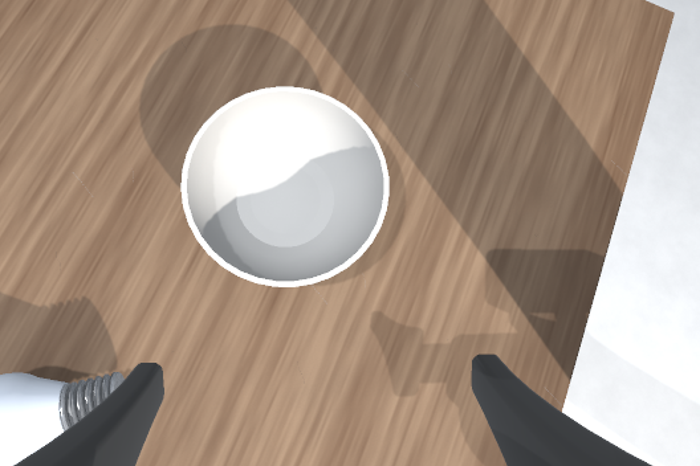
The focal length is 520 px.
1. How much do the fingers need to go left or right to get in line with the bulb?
0.139 meters to the left
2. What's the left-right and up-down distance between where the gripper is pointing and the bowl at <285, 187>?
0.018 meters to the left, 0.005 meters up
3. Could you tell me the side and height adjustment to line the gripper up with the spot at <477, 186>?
0.106 meters to the right, 0.003 meters up
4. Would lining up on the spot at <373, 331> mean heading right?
yes
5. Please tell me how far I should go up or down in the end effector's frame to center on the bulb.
0.088 meters down
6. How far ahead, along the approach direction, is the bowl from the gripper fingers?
0.213 meters
